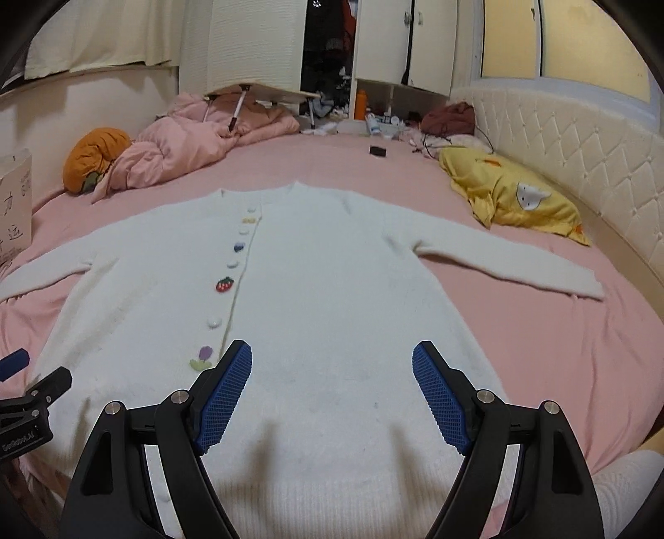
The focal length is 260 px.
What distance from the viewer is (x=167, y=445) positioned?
0.048 m

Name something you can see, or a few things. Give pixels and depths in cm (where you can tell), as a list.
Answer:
- padded cream headboard (581, 166)
- purple tulip (203, 357): 19.4 cm
- wardrobe (399, 42)
- yellow pillow (515, 199): 46.3 cm
- orange plush (93, 156)

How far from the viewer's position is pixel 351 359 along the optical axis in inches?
8.12

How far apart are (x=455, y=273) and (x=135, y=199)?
2.424 ft

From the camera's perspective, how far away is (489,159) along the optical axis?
0.654 m

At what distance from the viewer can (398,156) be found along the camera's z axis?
37.39 inches

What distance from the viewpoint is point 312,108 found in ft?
4.466

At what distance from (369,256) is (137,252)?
0.346 m

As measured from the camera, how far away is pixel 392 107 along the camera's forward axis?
1491mm

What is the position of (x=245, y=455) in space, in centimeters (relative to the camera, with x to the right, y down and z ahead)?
(-5.6, 11.7, 13.3)

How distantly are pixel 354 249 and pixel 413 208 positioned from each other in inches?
9.50

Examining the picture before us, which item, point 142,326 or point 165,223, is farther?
point 165,223

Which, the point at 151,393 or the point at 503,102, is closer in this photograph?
the point at 151,393

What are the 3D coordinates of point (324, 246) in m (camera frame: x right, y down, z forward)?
(-0.008, -0.043, 0.345)

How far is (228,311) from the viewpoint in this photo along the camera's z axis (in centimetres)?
24.1

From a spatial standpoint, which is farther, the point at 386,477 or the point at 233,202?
the point at 233,202

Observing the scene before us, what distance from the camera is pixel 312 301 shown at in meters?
0.262

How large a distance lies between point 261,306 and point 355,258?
136 mm
